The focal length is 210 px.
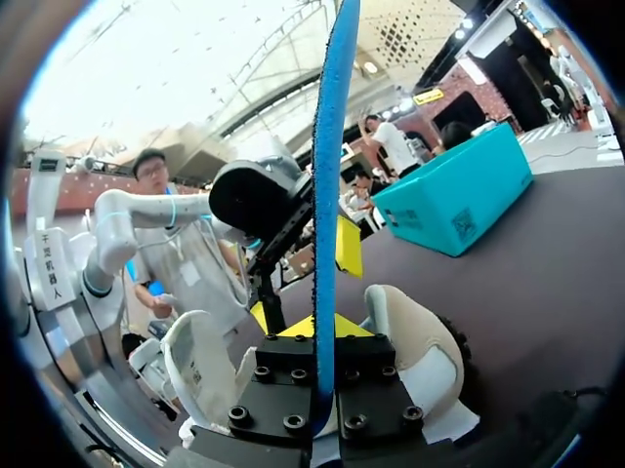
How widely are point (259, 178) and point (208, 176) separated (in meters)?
6.835

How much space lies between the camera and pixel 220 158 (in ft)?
17.378

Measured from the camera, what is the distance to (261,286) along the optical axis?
7.65 inches

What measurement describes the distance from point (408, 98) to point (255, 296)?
23.574 feet

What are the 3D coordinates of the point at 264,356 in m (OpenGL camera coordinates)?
(-0.024, -0.045, -0.068)

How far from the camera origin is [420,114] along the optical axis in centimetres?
509.7

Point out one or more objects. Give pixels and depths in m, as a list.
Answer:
- insole (328, 175): 0.055 m

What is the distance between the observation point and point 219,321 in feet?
2.566

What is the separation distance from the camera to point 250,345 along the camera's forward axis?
465 millimetres

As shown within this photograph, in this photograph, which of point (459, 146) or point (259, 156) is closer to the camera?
point (259, 156)

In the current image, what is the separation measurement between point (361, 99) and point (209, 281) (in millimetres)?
7101

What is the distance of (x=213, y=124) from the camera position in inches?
170.57

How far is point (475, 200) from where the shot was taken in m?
0.269

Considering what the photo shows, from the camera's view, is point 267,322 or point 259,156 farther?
point 259,156

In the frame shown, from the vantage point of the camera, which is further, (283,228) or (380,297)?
(283,228)

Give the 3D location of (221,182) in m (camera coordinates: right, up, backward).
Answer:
(-0.101, 0.055, -0.173)

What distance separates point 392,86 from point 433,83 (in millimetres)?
1402

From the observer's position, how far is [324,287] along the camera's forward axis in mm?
62
